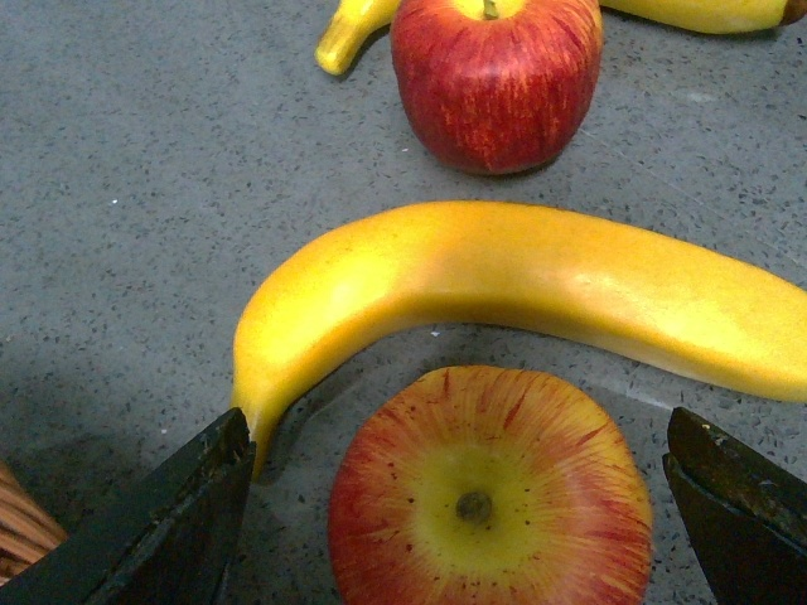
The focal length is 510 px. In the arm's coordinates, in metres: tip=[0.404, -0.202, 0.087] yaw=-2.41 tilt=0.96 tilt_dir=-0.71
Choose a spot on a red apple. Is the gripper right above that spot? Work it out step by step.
Red apple: at (489, 504)
Spot straight below the gripper: (448, 418)
Error right in the image ≈ 0.008 m
Error up in the image ≈ -0.017 m
Image right, in the arm's axes = (cos(yaw), sin(yaw)) = (cos(-2.41), sin(-2.41)) = (-0.744, -0.668)
Image up, in the arm's axes = (-sin(yaw), cos(yaw)) = (0.668, -0.744)
Move = error right × image right + error up × image up = 0.008 × (-0.744, -0.668) + (-0.017) × (0.668, -0.744) = (-0.017, 0.007) m
New position = tip + move = (0.404, -0.202) + (-0.017, 0.007) = (0.387, -0.195) m
Length of the move = √((-0.017)² + 0.007²) = 0.018 m
Lined up (within 0.02 m)? 0.018 < 0.02, so yes
